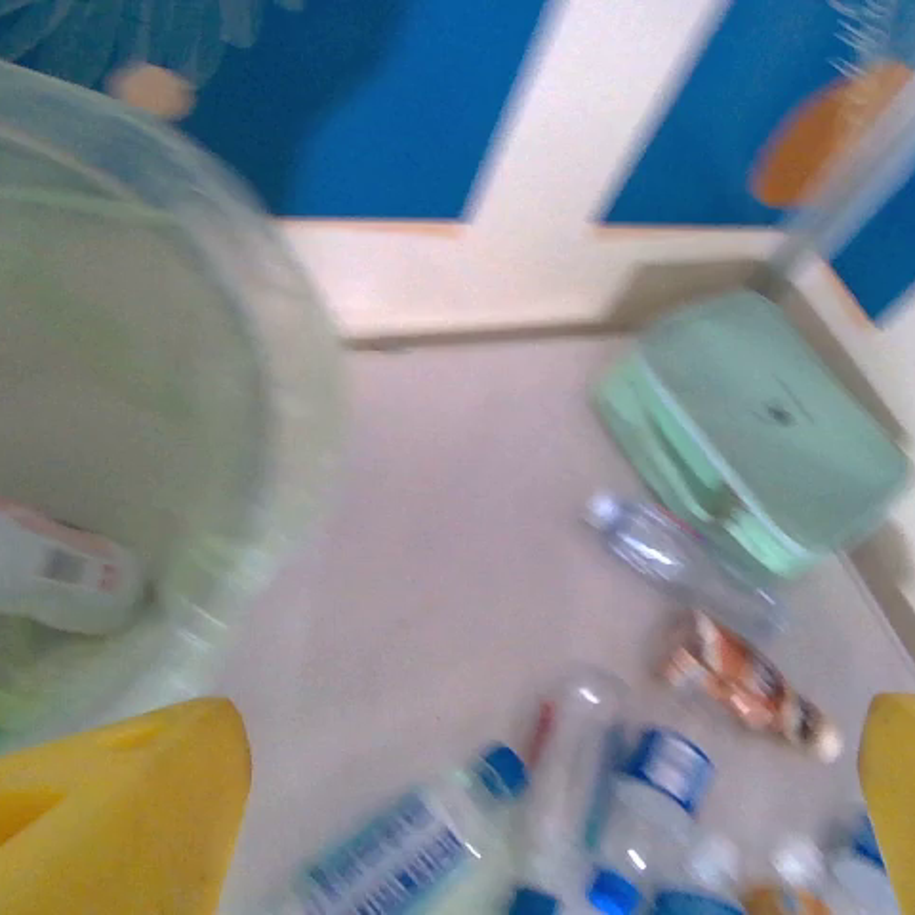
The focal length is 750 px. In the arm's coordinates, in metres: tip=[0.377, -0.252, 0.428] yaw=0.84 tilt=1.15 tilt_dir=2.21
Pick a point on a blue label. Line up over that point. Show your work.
Blue label: pixel (668, 761)
Going straight down, the gripper lands: below the image
Gap right in the image ≈ 0.236 m
Gap up in the image ≈ 0.111 m
Image right, in the arm's axes = (cos(yaw), sin(yaw)) = (cos(0.84), sin(0.84)) = (0.667, 0.745)
Image up, in the arm's axes = (-sin(yaw), cos(yaw)) = (-0.745, 0.667)
Move = gap right × image right + gap up × image up = 0.236 × (0.667, 0.745) + 0.111 × (-0.745, 0.667) = (0.075, 0.250) m
Target = tip + move = (0.377, -0.252) + (0.075, 0.250) = (0.452, -0.002) m
Distance to move = √(0.075² + 0.250²) = 0.261 m
Lined up already (within 0.02 m)? 0.261 ≥ 0.02, so no
